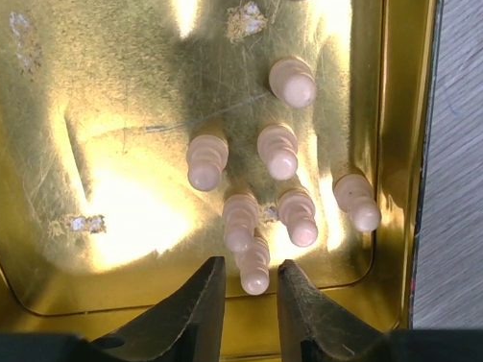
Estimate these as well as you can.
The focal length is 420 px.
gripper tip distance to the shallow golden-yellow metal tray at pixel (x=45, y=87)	10.0 centimetres
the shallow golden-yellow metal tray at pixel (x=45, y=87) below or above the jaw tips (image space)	above
